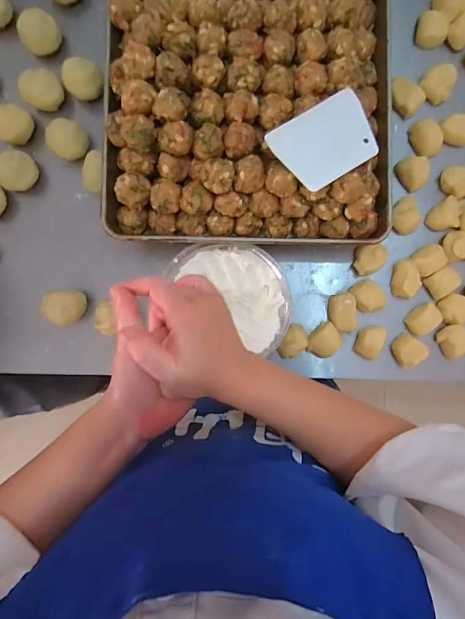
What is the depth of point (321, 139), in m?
0.465
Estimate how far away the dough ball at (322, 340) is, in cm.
56.6
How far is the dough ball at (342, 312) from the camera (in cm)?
56.9
